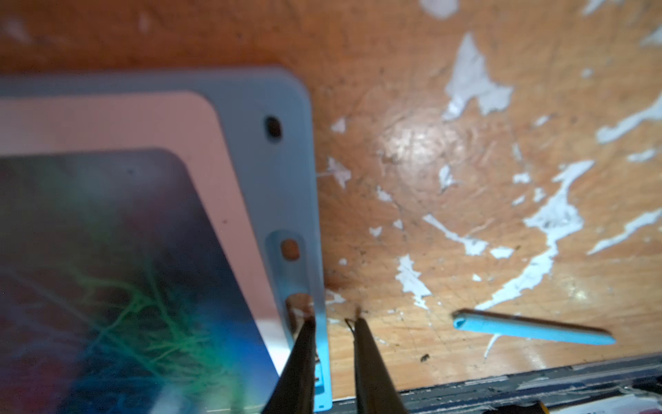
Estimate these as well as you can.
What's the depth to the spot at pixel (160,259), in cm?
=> Roughly 6.2 cm
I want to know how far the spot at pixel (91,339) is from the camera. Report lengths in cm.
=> Roughly 8.1 cm
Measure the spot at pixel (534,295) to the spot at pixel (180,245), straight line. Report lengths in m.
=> Roughly 0.134 m
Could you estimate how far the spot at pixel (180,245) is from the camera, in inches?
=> Roughly 2.4 in
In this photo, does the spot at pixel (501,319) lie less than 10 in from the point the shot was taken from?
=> Yes
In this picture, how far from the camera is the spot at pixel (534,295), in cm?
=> Roughly 9.9 cm
